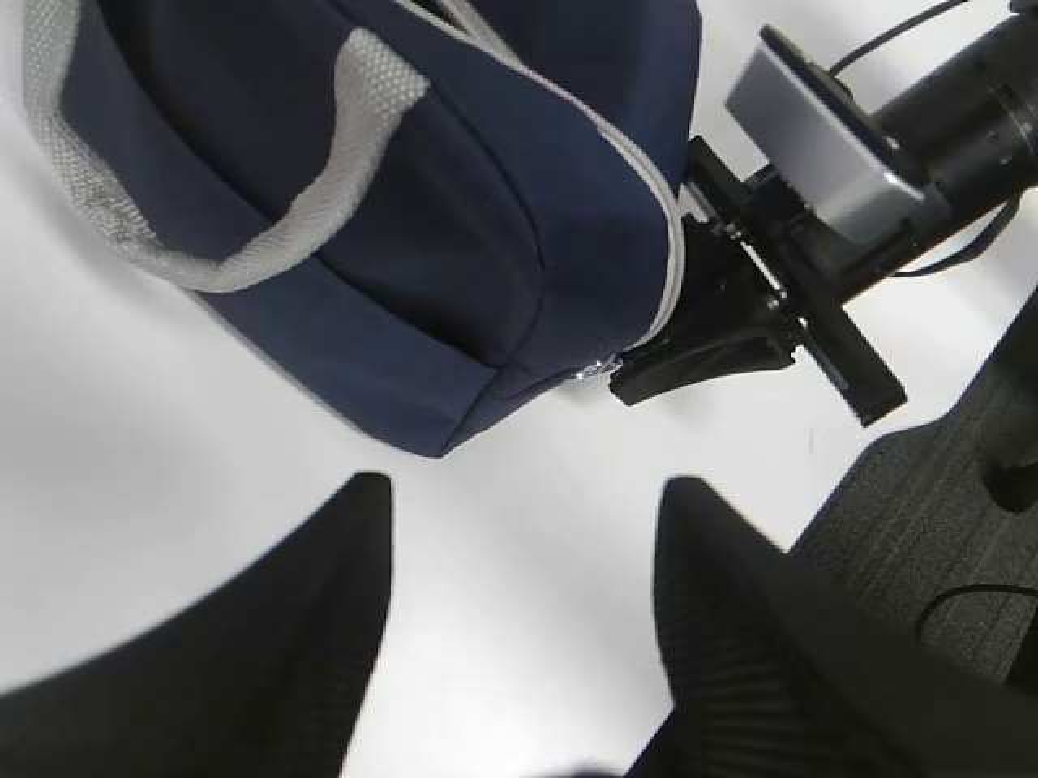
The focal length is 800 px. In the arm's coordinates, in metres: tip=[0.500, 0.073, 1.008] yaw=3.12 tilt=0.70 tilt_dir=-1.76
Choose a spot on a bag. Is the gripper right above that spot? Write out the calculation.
Bag: pixel (412, 195)
Spot straight below the gripper: (447, 604)
Offset right in the picture ≈ -0.023 m
Offset up in the picture ≈ 0.094 m
Picture right, in the arm's axes = (cos(yaw), sin(yaw)) = (cos(3.12), sin(3.12)) = (-1.000, 0.022)
Picture up, in the arm's axes = (-sin(yaw), cos(yaw)) = (-0.022, -1.000)
Move = offset right * picture right + offset up * picture up = -0.023 * (-1.000, 0.022) + 0.094 * (-0.022, -1.000) = (0.021, -0.095) m
New position = tip + move = (0.500, 0.073) + (0.021, -0.095) = (0.521, -0.022) m
Length of the move = sqrt(0.021^2 + (-0.095)^2) = 0.097 m
Lined up (within 0.02 m)? 0.097 >= 0.02, so no
